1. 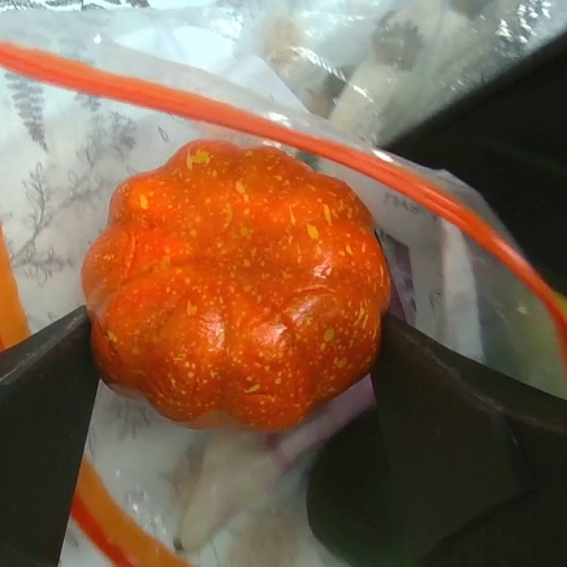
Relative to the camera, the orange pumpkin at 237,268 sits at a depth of 11.8 cm.
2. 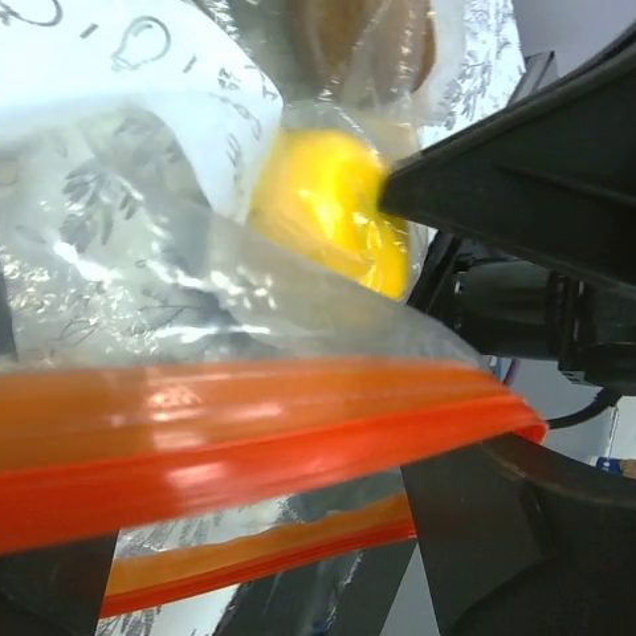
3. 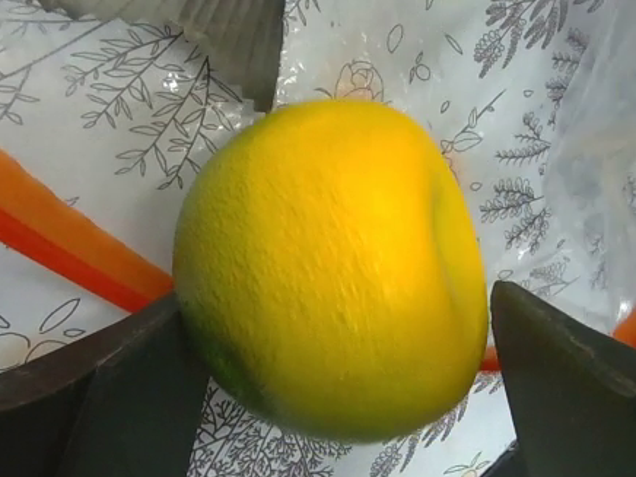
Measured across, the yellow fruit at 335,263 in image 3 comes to 6.9 cm.
